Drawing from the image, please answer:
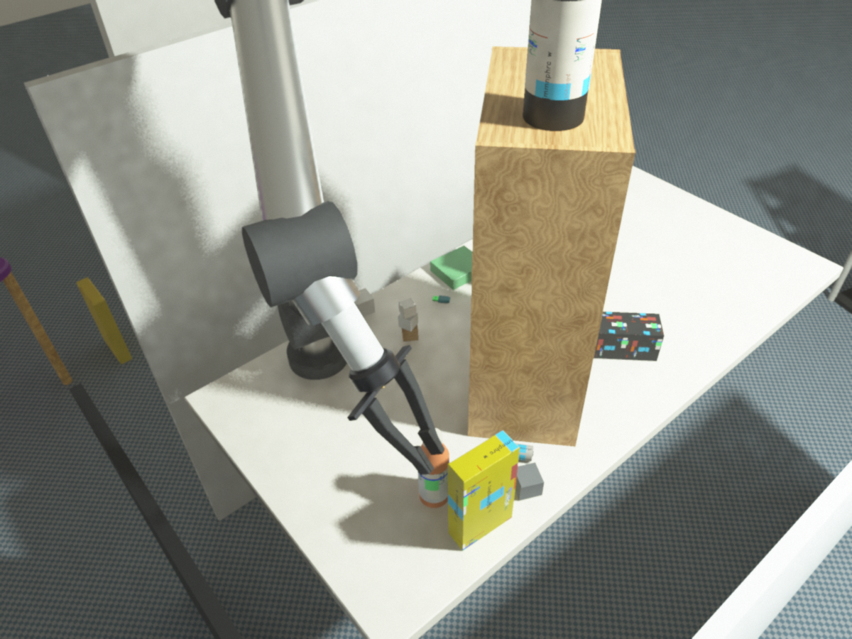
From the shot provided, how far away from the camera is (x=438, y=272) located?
4.921 feet

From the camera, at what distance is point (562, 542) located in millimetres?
1705

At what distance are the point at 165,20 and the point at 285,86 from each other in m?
1.71

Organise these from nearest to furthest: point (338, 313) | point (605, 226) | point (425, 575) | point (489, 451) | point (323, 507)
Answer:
point (338, 313), point (605, 226), point (489, 451), point (425, 575), point (323, 507)

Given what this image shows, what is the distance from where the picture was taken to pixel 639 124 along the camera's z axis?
319.5 centimetres

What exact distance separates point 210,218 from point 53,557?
1.02m

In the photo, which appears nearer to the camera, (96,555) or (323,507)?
(323,507)

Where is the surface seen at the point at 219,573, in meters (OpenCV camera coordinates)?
(-0.497, 0.610, 1.670)

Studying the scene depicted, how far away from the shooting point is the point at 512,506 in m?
1.06

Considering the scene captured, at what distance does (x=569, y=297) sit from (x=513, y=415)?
273 millimetres

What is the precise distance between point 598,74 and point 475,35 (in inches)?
23.78

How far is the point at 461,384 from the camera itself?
1.29 meters

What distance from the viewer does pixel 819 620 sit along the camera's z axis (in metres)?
1.55

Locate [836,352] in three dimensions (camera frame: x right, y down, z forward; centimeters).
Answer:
(125.9, 10.1, 213.6)

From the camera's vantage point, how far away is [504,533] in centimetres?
106.7

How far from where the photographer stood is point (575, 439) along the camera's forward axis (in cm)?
116.7

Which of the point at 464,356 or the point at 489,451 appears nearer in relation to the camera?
the point at 489,451

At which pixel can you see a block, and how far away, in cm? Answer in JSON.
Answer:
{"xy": [407, 308], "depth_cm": 131.9}
